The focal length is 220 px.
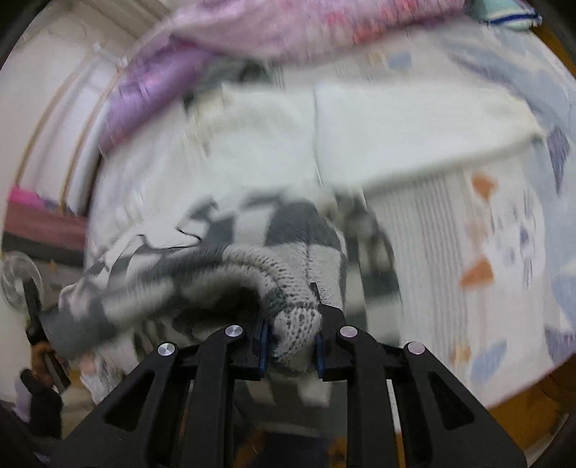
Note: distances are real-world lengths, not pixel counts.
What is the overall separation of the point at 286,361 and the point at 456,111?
37.2cm

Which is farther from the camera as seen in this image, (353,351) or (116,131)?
(116,131)

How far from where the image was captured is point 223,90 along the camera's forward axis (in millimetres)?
391

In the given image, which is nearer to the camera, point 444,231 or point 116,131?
point 444,231

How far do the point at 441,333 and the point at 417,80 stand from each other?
0.380 metres

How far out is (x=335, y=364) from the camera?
6.4 cm

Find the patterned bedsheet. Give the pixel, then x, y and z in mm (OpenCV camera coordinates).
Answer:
(468, 230), at (218, -6, 204)

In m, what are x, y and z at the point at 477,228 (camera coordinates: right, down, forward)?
(0.232, -0.010, 0.198)

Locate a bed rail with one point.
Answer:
(72, 119)

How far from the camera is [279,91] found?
35.5 centimetres

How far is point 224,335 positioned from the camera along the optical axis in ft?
0.244

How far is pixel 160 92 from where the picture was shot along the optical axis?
0.551m

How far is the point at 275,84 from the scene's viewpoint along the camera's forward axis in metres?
0.367

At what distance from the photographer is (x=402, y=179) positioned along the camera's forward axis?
0.249 meters

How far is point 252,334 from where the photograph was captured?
3.11 inches

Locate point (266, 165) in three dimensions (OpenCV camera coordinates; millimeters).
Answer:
(-33, -107, 325)

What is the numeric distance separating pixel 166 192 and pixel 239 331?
452mm

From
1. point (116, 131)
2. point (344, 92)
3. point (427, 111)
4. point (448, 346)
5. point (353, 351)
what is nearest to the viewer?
point (353, 351)

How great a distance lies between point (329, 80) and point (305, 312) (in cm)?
39.2
